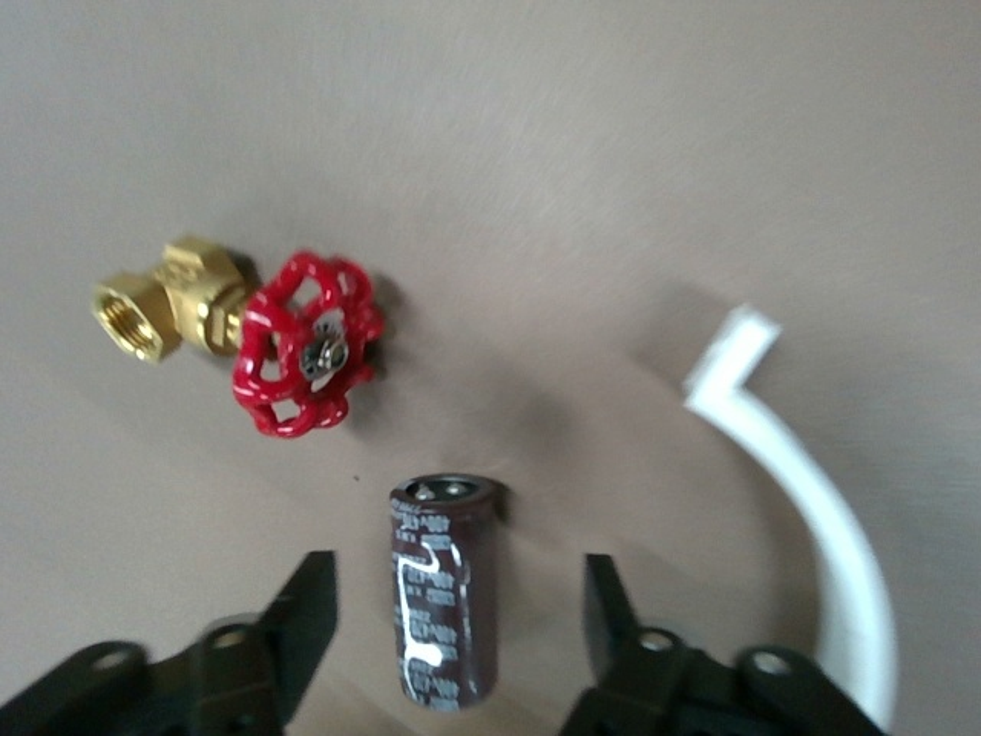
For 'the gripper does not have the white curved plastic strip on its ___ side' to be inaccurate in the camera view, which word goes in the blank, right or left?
Right
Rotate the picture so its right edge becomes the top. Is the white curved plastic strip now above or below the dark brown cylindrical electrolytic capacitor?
Above
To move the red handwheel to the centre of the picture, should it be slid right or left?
Right
